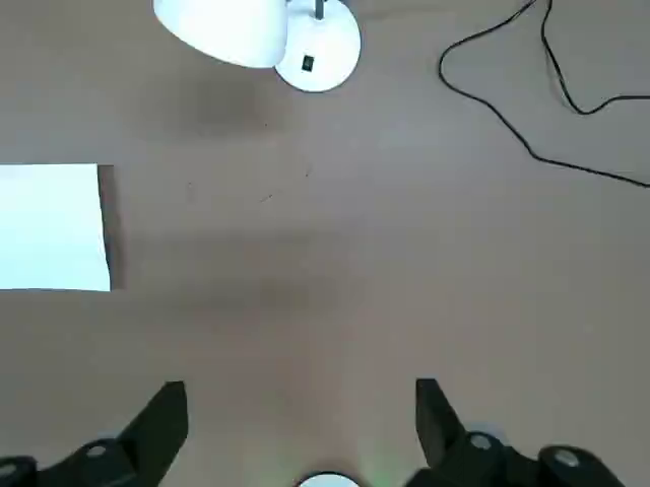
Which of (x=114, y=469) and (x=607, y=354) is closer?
(x=114, y=469)

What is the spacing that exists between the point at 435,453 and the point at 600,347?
0.712 m

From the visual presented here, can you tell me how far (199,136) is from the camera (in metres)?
0.625

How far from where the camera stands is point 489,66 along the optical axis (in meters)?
0.594

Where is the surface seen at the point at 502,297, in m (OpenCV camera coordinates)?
(0.294, 0.088, 0.654)

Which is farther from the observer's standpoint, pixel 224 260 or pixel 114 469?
pixel 224 260

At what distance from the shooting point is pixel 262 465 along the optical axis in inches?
28.30

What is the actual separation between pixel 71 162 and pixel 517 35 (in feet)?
2.387

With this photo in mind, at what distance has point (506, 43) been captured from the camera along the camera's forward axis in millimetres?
588

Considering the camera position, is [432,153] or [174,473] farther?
[174,473]

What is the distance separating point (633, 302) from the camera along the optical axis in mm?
650

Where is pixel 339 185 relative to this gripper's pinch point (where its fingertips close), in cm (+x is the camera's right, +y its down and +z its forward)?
(3.0, -15.1, 47.5)

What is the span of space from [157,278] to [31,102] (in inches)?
13.38

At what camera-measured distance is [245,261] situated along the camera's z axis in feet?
2.152

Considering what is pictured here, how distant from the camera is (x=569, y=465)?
86mm

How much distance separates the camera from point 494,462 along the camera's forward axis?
8.9 centimetres

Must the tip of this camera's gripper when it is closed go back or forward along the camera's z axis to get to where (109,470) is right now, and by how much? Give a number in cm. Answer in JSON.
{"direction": "back", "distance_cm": 6.8}

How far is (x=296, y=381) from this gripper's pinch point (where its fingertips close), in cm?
56.7

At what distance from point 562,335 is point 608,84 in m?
0.405

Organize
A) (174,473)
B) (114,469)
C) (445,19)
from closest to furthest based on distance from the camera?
(114,469) → (445,19) → (174,473)

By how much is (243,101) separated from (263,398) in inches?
19.84

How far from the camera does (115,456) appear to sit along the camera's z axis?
0.094m

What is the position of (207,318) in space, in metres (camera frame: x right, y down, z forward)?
(-0.204, 0.125, 0.674)

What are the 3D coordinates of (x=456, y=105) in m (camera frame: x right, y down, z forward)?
(0.201, -0.217, 0.604)

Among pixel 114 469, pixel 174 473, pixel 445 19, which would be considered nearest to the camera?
pixel 114 469

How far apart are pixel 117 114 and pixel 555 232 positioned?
2.392ft

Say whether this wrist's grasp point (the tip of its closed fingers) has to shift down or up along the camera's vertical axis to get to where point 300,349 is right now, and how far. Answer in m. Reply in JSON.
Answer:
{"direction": "down", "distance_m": 0.126}
